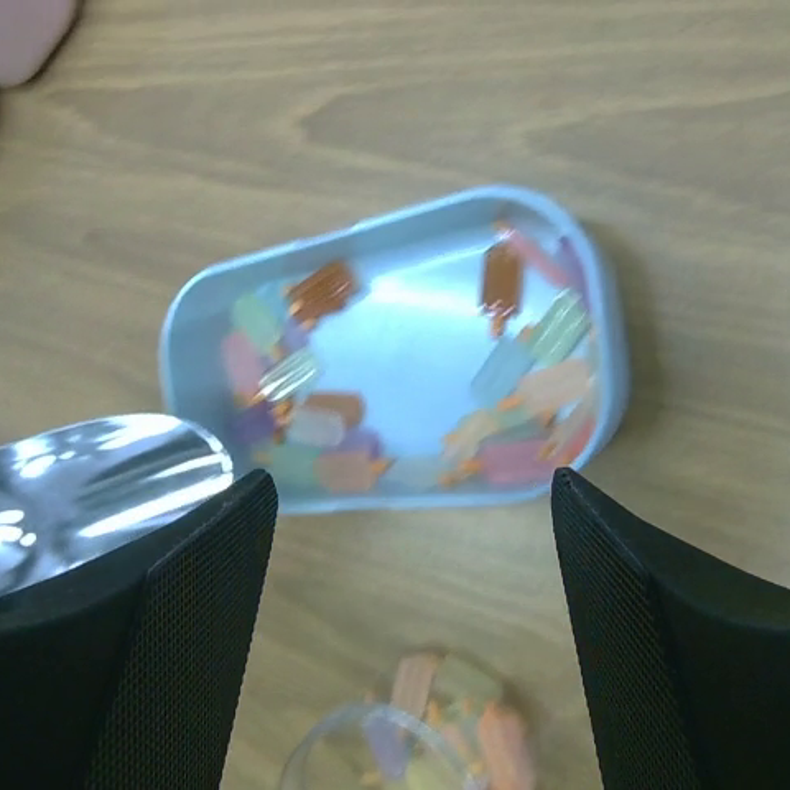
**Question:** How far ahead of the fingertips is the silver scoop, measured along the gripper's pointing direction? In millimeters, please. Leave out the unit.
**Answer:** 30

**Question:** Is the silver scoop left or right of the gripper, and by how much? In millimeters, please. Leave out the unit. Use signs: + is right.
**Answer:** -140

